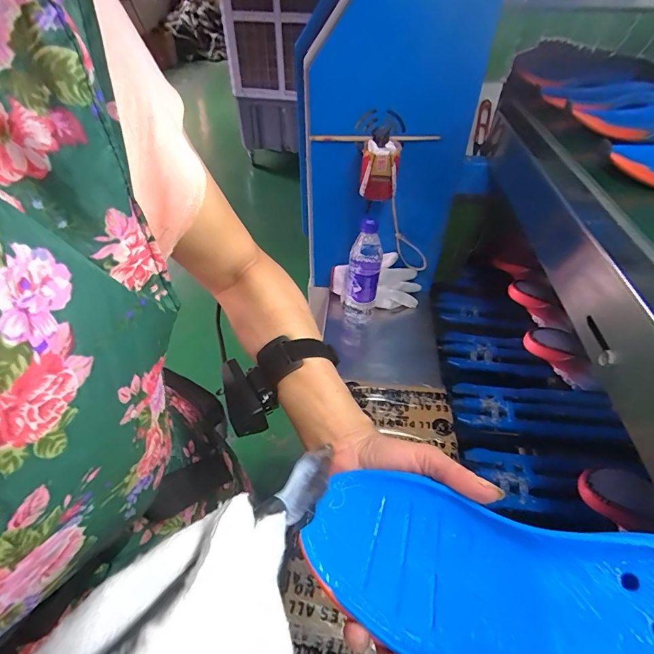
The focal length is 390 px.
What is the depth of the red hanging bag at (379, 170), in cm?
67.9
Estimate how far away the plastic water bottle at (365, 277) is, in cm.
77.5
